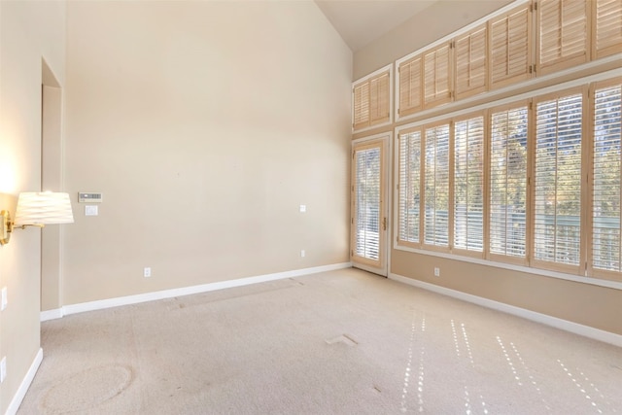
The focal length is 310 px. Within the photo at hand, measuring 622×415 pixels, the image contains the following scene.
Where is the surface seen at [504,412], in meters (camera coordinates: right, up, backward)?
(1.23, -1.30, -1.94)

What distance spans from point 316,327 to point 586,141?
10.8 feet

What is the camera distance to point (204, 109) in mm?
4383

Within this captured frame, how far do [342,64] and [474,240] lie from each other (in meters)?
3.95

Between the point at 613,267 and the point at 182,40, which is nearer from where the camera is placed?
the point at 613,267

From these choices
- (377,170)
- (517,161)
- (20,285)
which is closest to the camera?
(20,285)

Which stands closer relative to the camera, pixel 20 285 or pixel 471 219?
pixel 20 285

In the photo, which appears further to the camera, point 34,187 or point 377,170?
point 377,170

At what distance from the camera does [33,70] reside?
2.30 meters

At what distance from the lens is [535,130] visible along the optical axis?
3.39m

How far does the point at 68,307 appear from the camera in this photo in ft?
11.7

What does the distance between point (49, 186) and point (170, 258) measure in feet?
5.14

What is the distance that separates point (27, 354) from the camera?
222 cm

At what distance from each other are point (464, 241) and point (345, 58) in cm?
399

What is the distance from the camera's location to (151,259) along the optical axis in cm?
405

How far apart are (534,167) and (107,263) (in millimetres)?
5128

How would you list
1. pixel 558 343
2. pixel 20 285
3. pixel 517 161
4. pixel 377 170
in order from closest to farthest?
pixel 20 285 → pixel 558 343 → pixel 517 161 → pixel 377 170

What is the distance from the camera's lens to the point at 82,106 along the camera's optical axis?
360 centimetres

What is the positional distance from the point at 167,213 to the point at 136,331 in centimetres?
159

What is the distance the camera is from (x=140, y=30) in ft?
12.8

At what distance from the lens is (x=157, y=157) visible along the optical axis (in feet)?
13.3

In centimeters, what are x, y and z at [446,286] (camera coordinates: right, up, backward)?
(191, -111, -430)

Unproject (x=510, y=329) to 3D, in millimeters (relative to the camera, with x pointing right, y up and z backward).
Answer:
(2065, -1266, -3160)
